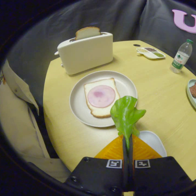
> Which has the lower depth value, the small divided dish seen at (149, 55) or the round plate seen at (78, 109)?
the round plate
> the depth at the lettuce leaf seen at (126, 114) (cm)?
roughly 13.2 cm
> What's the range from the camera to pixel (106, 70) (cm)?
roughly 36.7 cm
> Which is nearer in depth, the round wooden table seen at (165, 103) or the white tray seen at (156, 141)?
the white tray
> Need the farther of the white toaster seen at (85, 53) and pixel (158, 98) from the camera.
the white toaster seen at (85, 53)
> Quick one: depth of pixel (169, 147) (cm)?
roughly 15.6 cm
